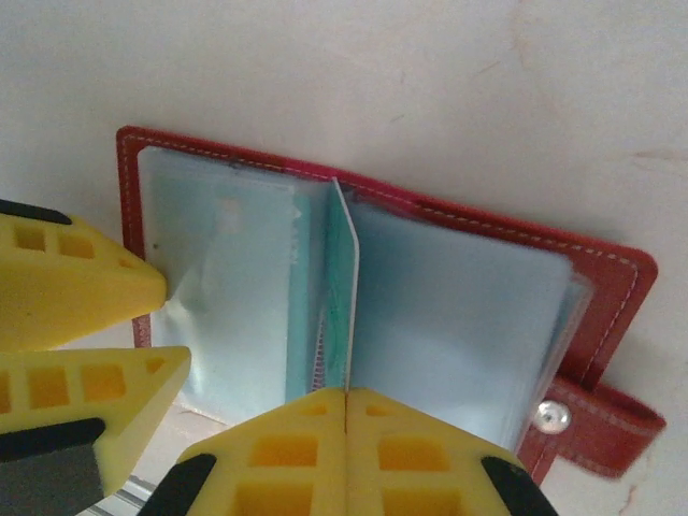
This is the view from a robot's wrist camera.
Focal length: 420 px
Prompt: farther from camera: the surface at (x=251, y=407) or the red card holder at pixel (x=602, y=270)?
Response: surface at (x=251, y=407)

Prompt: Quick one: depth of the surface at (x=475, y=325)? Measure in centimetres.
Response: 10.9

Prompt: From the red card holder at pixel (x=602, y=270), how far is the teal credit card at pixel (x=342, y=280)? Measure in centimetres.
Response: 6.8

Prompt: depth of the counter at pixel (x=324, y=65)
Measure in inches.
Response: 4.5

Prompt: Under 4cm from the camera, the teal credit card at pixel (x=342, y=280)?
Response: No

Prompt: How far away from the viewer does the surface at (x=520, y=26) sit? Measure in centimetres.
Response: 9.7

